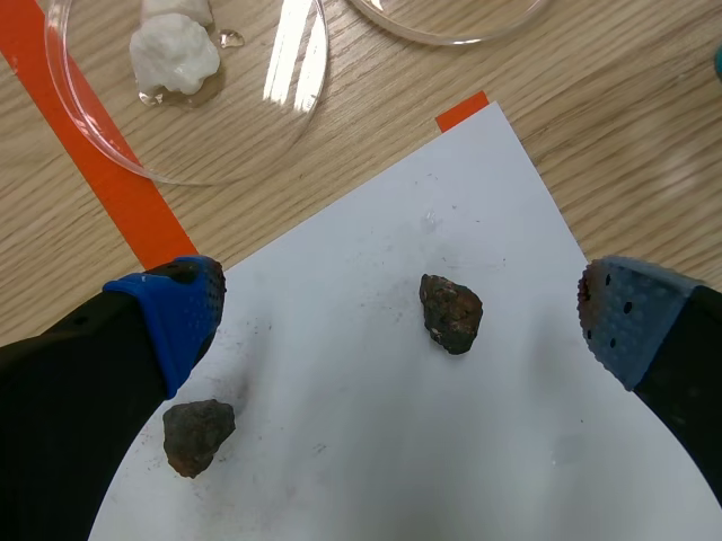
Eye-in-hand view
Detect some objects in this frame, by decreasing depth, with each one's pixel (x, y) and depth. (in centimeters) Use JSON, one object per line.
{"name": "white paper sheet", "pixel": [353, 425], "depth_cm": 16.6}
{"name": "orange tape strip", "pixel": [149, 227], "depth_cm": 15.9}
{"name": "orange tape strip", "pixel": [464, 111], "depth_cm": 15.5}
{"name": "clear petri dish", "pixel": [264, 94], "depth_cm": 15.4}
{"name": "dark brown rock", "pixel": [194, 432], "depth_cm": 15.1}
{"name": "dark brown rock", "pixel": [452, 312], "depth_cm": 14.1}
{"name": "white chunk", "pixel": [173, 52], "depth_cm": 13.9}

